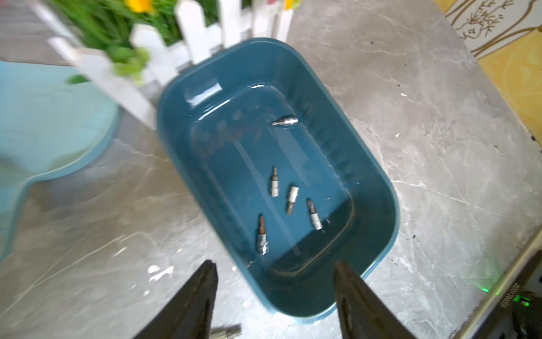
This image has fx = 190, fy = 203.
Is the light blue dustpan seen at <59, 120> located on the left relative to the gripper in this image? Write 1 for yes and 0 for no.
1
Ignoring left-right and up-down, how far ahead of the fingers along the approach axis is the dark teal storage box seen at <257, 84>? In inches, please.
8.4 in
With 11 in more along my pointing direction, would I still be short of the white planter seen at <264, 20>? Write 1 for yes and 0 for no.
0
which direction should the robot hand go, and how much, to face the white planter seen at <264, 20> straight on
In inches, please.
0.3 in to the left / 4.9 in up
How far in the gripper's pointing direction does the light blue dustpan seen at <59, 120> lie beyond the fingertips? In inches, please.
5.8 in
Left or right: where is the dark teal storage box seen at <257, 84> relative to the jaws?
Left
